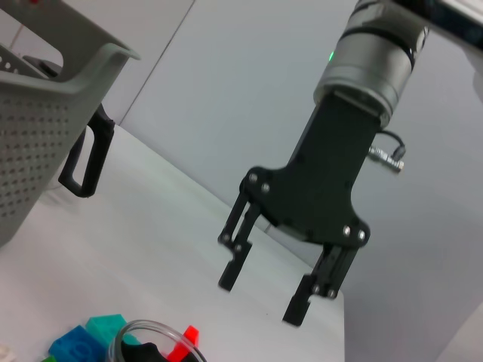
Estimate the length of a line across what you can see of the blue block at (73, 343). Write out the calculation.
Real size ≈ 3.3 cm
Edge pixels: (52, 343), (99, 343)
Size in the image = 99 - 52 = 47 px
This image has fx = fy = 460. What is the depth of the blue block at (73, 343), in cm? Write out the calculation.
Distance = focal length × real size / size in the image = 460 × 3.3 / 47 = 32.3 cm
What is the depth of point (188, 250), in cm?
61.1
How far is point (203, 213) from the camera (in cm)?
78.9
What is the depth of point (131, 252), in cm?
50.9
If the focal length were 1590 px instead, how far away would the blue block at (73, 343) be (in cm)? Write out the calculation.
Distance = focal length × real size / size in the image = 1590 × 3.3 / 47 = 111.6 cm
